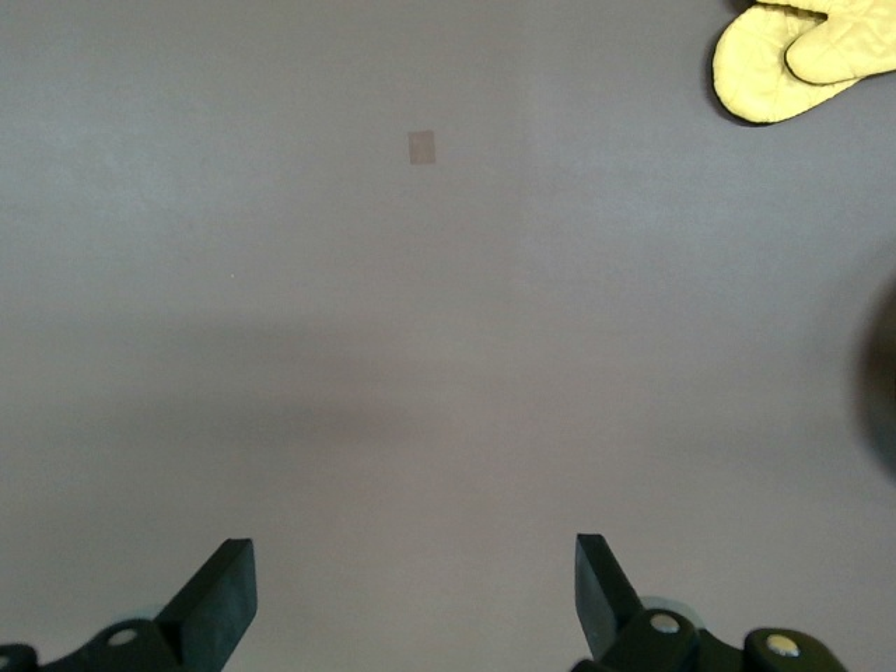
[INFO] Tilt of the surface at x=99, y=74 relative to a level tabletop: 0 deg
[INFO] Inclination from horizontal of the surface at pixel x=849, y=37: 8 deg
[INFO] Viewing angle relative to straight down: 10 deg
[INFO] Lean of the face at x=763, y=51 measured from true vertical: 86 deg
